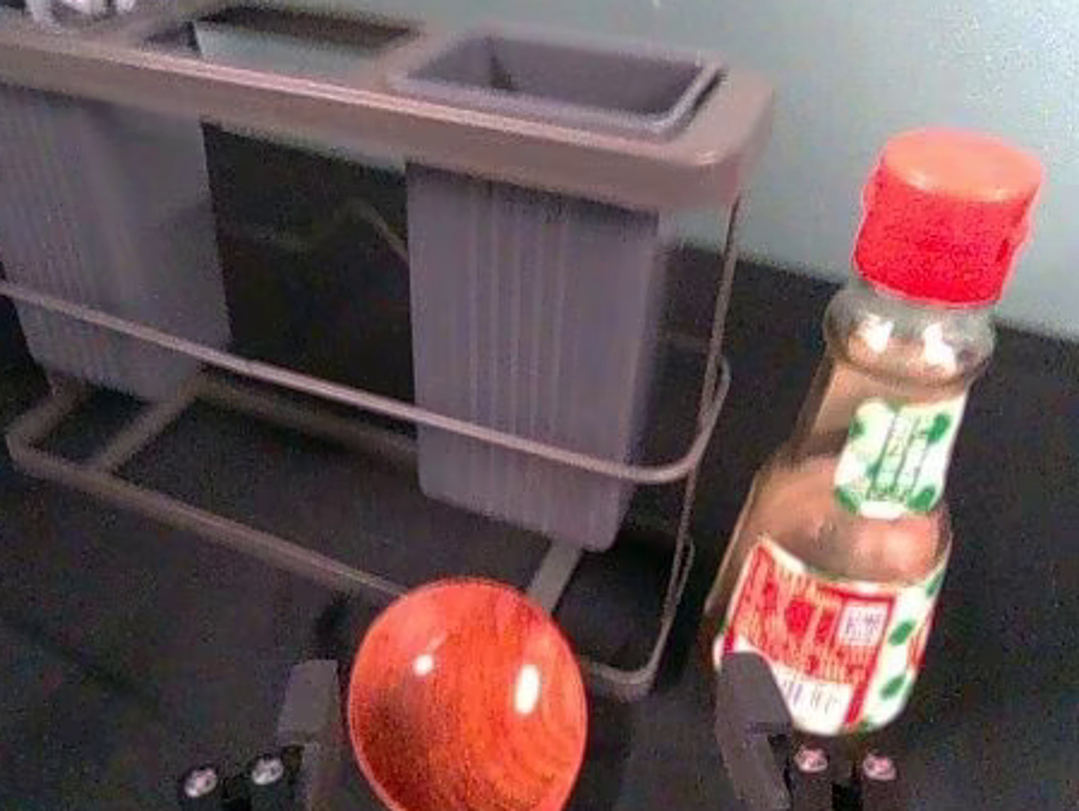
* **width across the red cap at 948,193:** 3.0 centimetres
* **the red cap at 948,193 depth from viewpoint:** 17.3 centimetres
